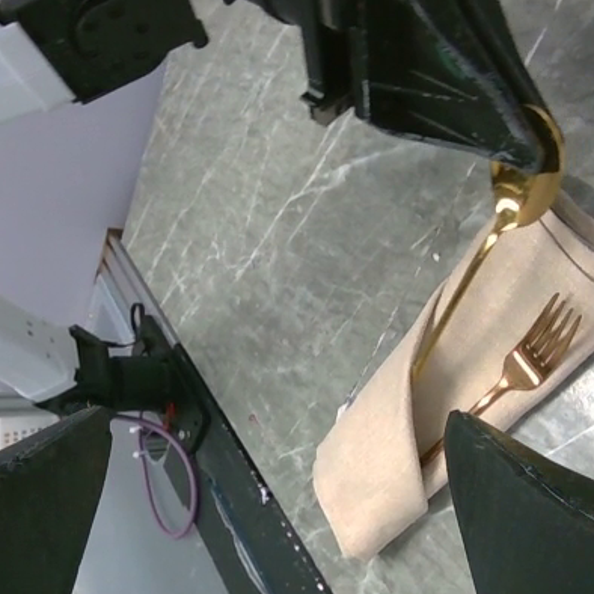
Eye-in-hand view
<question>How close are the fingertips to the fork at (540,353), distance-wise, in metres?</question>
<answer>About 0.202 m from the fork at (540,353).</answer>
